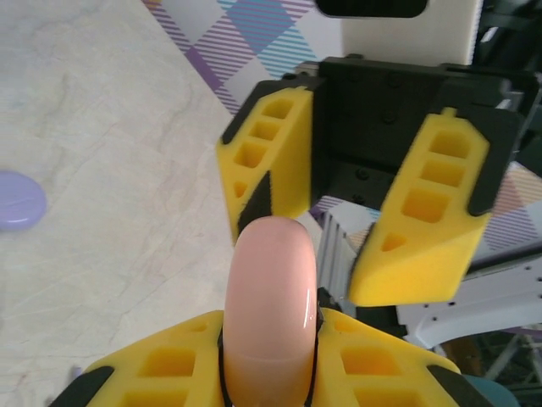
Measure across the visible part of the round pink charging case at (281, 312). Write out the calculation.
Actual size ≈ 1.9 cm
Edges: (225, 310), (318, 314)
Apparent size = √((318 − 225)² + (314 − 310)²) = 93 px
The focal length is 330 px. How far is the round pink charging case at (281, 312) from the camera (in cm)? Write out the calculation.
Distance from the camera = focal length × actual size / apparent size = 330 × 1.9 / 93 = 6.7 cm
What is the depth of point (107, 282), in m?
0.307
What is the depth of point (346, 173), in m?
0.162
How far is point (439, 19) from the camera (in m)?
0.115
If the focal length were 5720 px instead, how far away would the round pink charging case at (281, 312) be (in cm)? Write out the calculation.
Distance from the camera = focal length × actual size / apparent size = 5720 × 1.9 / 93 = 116.9 cm
